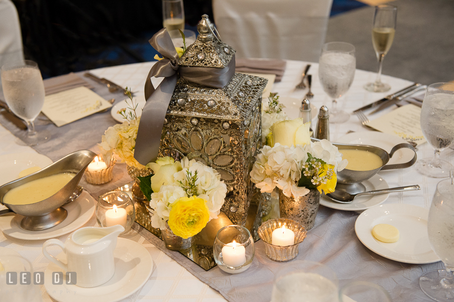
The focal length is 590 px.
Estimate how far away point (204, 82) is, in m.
0.955
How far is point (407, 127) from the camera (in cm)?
129.8
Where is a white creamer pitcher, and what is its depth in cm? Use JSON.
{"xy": [88, 254], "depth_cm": 86.2}
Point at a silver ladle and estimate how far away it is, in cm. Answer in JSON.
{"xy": [351, 197], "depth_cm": 103.6}
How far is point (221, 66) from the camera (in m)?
0.941
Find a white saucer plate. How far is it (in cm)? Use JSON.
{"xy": [406, 229], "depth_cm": 97.9}
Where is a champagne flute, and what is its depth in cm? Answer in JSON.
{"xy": [382, 41], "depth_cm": 148.4}
